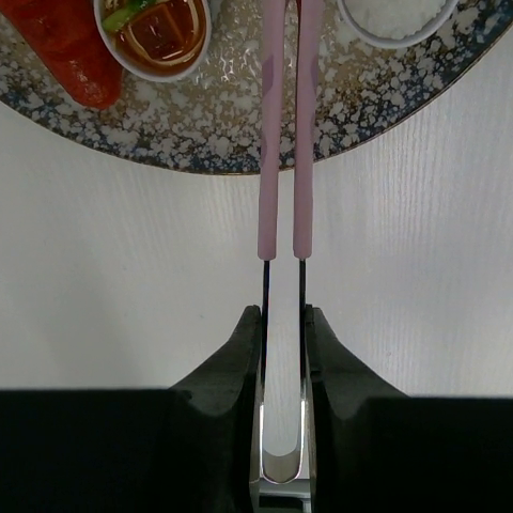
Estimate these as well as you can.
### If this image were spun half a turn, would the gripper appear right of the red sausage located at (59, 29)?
no

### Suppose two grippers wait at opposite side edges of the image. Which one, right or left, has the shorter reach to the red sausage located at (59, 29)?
left

